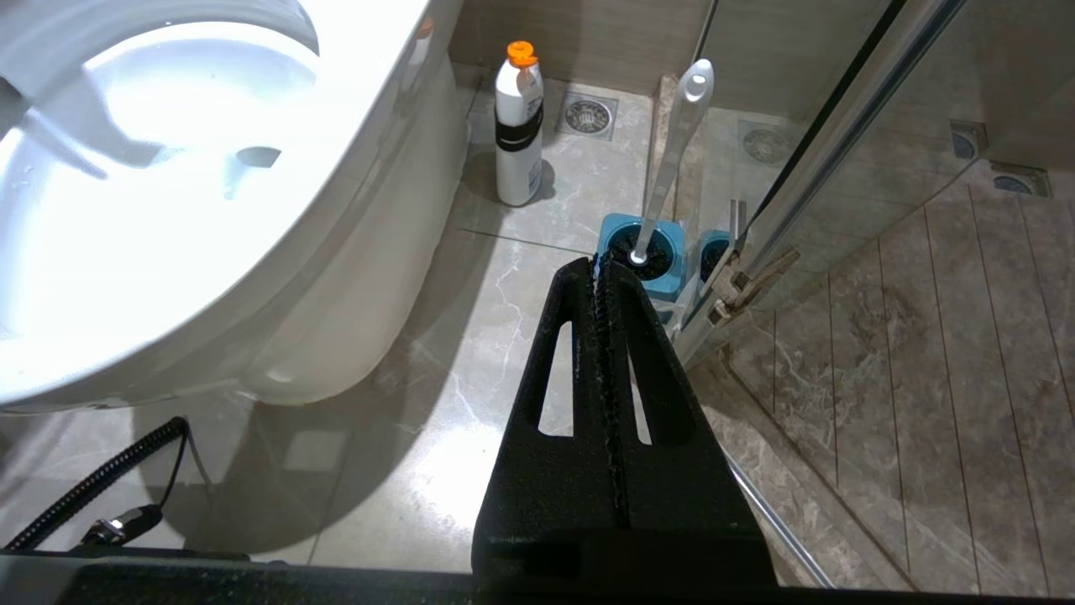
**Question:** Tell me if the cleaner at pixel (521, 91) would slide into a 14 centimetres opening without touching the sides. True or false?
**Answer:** True.

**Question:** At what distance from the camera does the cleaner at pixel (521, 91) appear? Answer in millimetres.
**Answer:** 666 millimetres from the camera.

